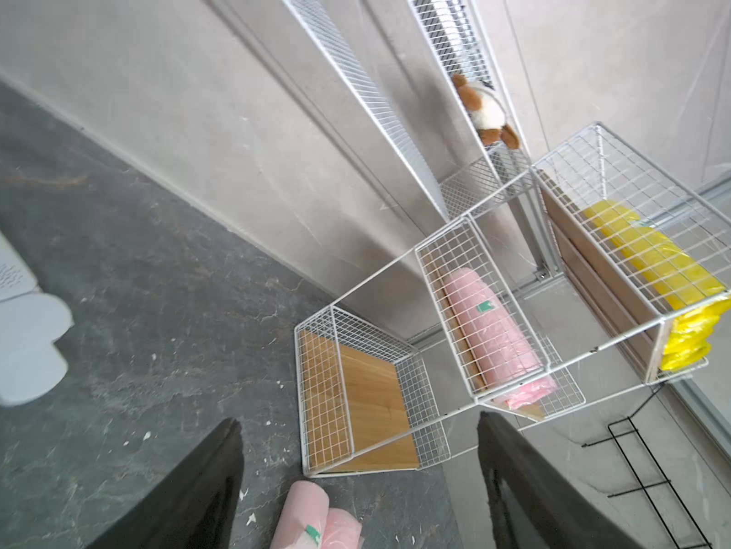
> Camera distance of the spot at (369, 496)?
Approximately 18.4 in.
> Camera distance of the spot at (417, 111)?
Approximately 17.3 in.
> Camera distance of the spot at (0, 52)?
Approximately 12.5 in.
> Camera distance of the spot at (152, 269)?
Approximately 13.8 in.
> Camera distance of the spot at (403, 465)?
Approximately 21.9 in.
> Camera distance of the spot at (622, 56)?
Approximately 16.8 in.
